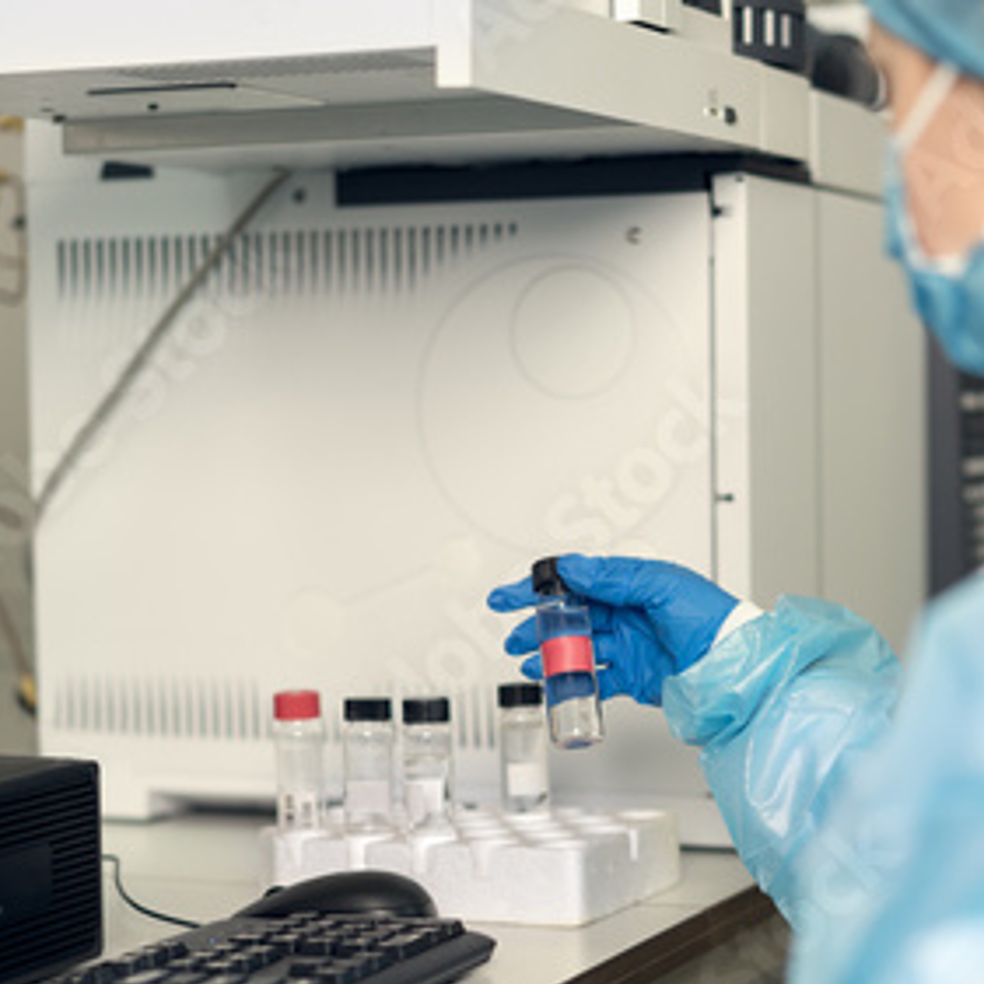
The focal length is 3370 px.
nearest pick (the spot at (947, 978), the blue latex glove @ (628, 621)): spot at (947, 978)
Euclidean distance the small glass vial @ (569, 660) to the blue latex glove @ (628, 621) (m): 0.05
less depth (the spot at (593, 85) vs the spot at (215, 681)): spot at (593, 85)
sensor-to-small glass vial @ (569, 660) distance (m): 1.40
sensor-to-spot at (765, 243) distance (m): 1.52
3D distance between the spot at (215, 681) and the spot at (593, 85) (m): 0.38
distance the spot at (947, 978) to the spot at (765, 243) (m): 0.61
